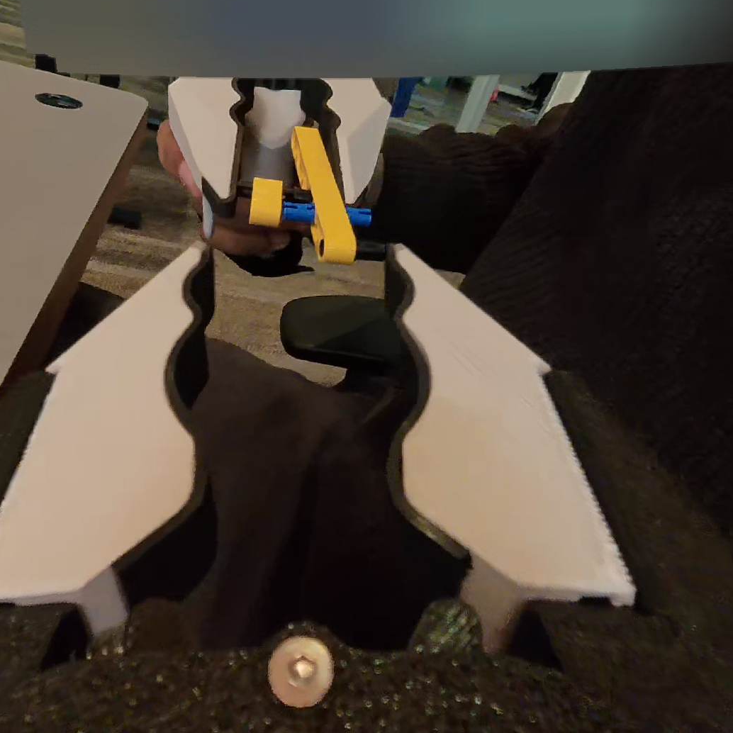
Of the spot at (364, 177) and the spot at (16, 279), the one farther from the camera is the spot at (16, 279).
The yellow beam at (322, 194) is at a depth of 149 millimetres.
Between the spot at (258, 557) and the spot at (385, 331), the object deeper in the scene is the spot at (385, 331).
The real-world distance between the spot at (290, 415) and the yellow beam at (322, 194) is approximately 226 millimetres.
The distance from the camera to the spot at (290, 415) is 359 millimetres.
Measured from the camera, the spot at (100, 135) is 382 millimetres away.
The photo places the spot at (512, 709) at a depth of 55 millimetres.
